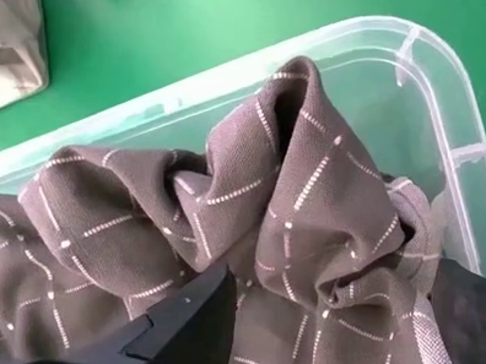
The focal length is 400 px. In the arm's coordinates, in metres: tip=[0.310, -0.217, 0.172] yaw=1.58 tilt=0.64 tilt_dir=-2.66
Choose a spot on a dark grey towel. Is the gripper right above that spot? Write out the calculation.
Dark grey towel: pixel (293, 210)
Where the gripper would land: (360, 287)
Gap right in the image ≈ -0.016 m
Gap up in the image ≈ 0.023 m
Image right, in the arm's axes = (cos(yaw), sin(yaw)) = (cos(1.58), sin(1.58)) = (-0.009, 1.000)
Image up, in the arm's axes = (-sin(yaw), cos(yaw)) = (-1.000, -0.009)
Move = gap right * image right + gap up * image up = -0.016 * (-0.009, 1.000) + 0.023 * (-1.000, -0.009) = (-0.023, -0.016) m
Target = tip + move = (0.310, -0.217) + (-0.023, -0.016) = (0.287, -0.233) m
Length of the move = sqrt((-0.023)^2 + (-0.016)^2) = 0.028 m
Lined up (within 0.02 m)? 0.028 >= 0.02, so no
